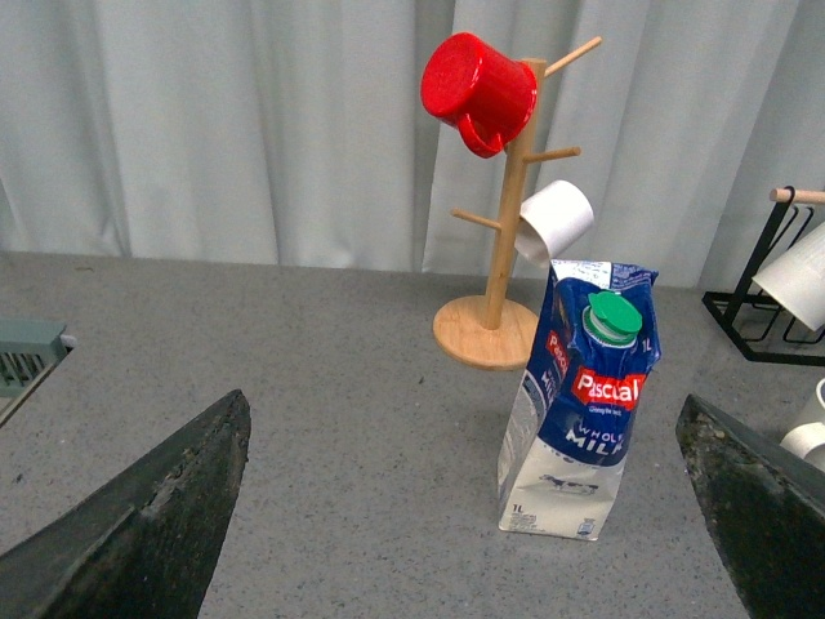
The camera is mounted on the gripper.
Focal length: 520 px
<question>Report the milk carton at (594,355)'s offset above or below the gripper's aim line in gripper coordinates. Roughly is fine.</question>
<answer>Down by 9 centimetres.</answer>
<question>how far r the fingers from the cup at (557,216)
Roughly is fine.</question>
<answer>44 centimetres.</answer>
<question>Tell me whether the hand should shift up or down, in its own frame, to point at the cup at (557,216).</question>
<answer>Down.</answer>
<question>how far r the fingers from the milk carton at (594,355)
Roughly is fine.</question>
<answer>21 centimetres.</answer>
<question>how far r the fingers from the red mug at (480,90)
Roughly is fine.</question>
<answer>34 centimetres.</answer>
